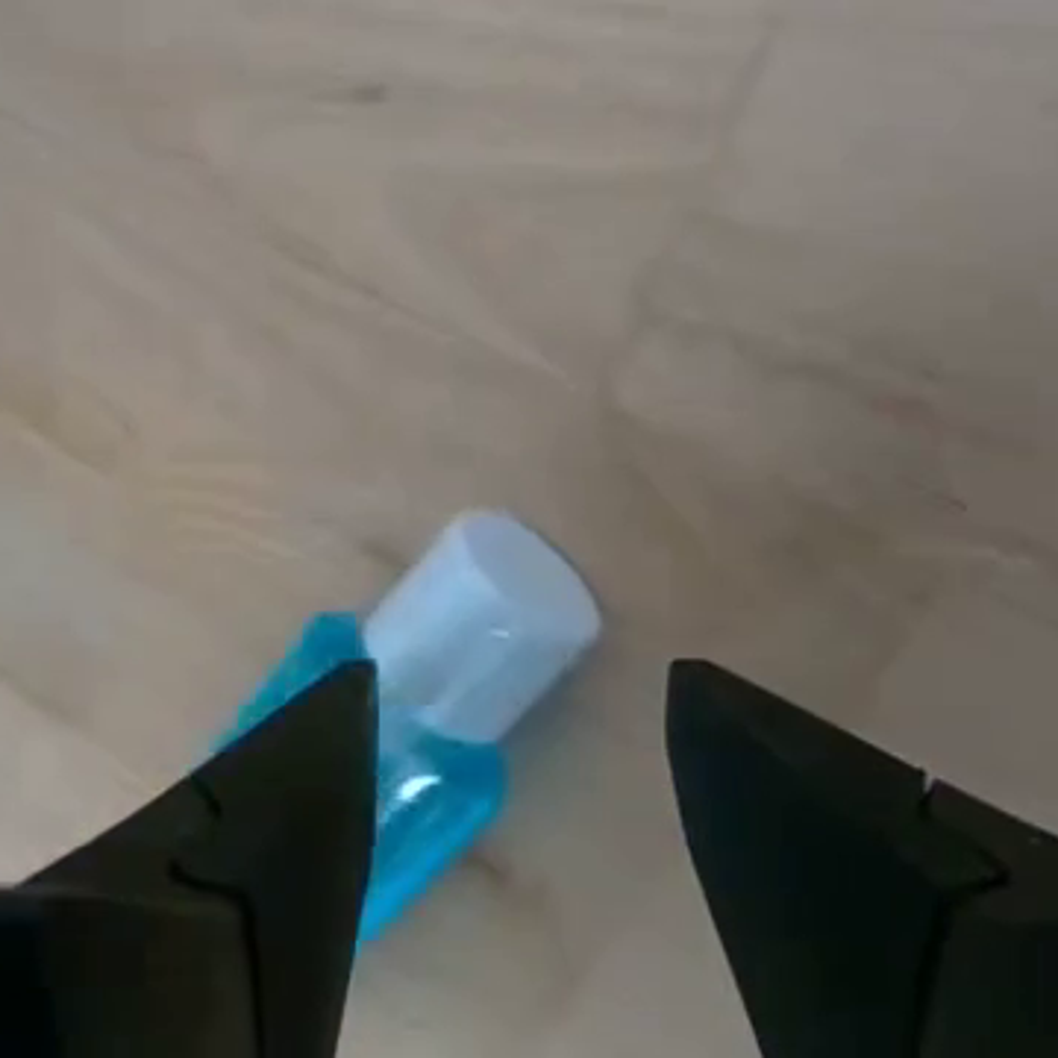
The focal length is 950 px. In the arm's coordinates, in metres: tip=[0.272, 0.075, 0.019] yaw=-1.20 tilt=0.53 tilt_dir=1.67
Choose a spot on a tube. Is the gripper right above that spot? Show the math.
Tube: at (424, 721)
Going straight down, the gripper lands at: (556, 666)
Error right in the image ≈ -0.015 m
Error up in the image ≈ -0.007 m
Image right, in the arm's axes = (cos(yaw), sin(yaw)) = (cos(-1.20), sin(-1.20)) = (0.362, -0.932)
Image up, in the arm's axes = (-sin(yaw), cos(yaw)) = (0.932, 0.362)
Move = error right × image right + error up × image up = -0.015 × (0.362, -0.932) + (-0.007) × (0.932, 0.362) = (-0.012, 0.011) m
Goal = tip + move = (0.272, 0.075) + (-0.012, 0.011) = (0.260, 0.086) m
Length of the move = √((-0.012)² + 0.011²) = 0.016 m
Lined up (within 0.02 m)? 0.016 < 0.02, so yes
